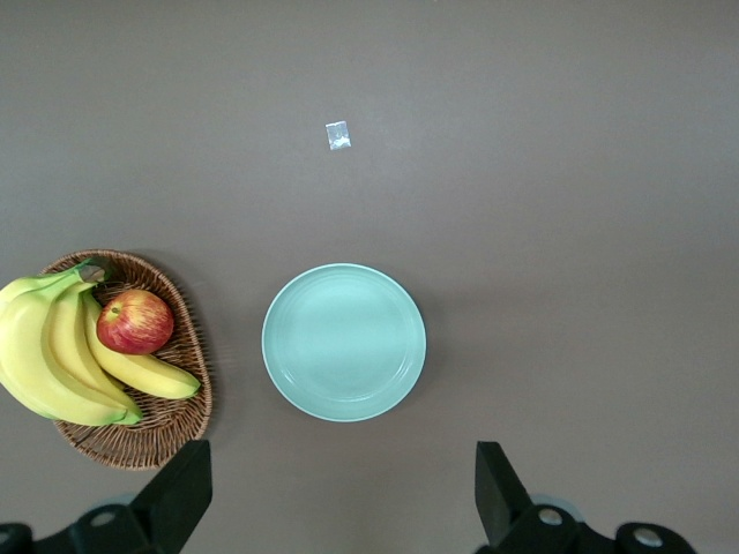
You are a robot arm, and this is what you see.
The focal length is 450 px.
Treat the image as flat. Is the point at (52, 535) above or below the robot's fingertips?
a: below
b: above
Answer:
a
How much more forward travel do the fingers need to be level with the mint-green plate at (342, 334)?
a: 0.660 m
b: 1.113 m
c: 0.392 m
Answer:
c
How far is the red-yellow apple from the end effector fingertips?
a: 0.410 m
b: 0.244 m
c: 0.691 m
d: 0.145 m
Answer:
a
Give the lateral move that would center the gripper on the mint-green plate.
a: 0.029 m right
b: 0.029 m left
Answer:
b
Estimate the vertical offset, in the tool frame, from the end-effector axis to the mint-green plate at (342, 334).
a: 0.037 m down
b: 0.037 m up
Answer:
a
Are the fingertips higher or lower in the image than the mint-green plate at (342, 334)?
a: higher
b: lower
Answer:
b
